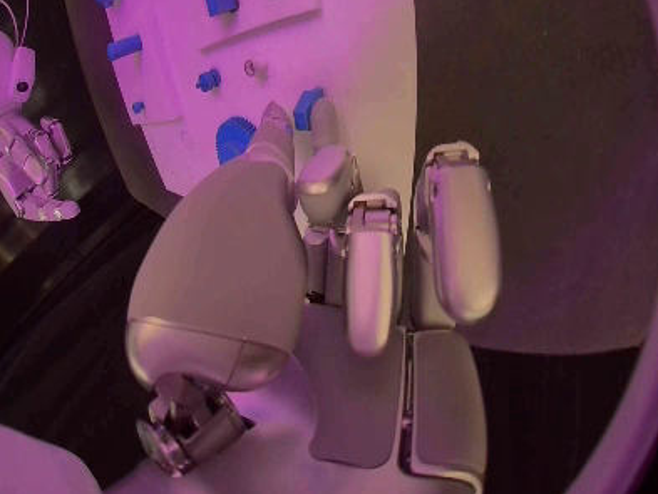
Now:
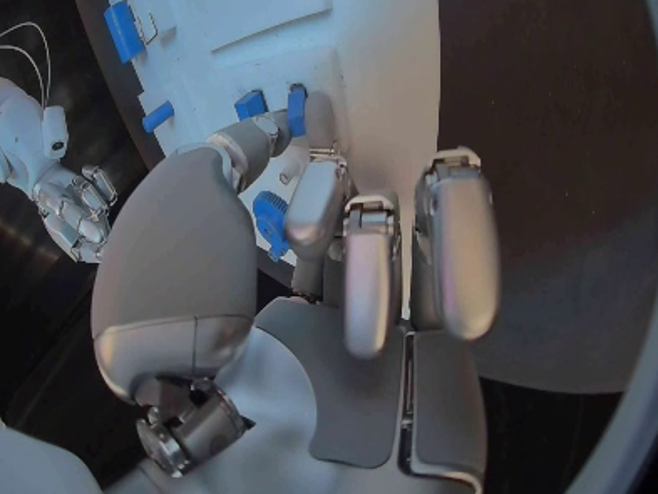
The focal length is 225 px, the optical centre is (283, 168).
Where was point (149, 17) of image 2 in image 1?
out of view
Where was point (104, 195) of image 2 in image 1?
[58, 149]
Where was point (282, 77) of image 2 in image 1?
out of view
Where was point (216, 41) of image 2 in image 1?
out of view
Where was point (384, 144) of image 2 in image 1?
out of view
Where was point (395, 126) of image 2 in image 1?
out of view
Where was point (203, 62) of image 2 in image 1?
out of view
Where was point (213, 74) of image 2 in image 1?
out of view
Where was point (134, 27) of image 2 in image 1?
out of view
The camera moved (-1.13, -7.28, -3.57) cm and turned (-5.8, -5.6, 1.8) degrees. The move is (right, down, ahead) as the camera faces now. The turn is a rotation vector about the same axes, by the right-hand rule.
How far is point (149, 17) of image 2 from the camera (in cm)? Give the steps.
In image 1: out of view, so can't triangulate
Estimated depth ~ 16.8 cm
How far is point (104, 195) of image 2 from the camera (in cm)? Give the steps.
In image 1: (58, 149)
Lens distortion: too large to triangulate
Estimated depth ~ 29.5 cm
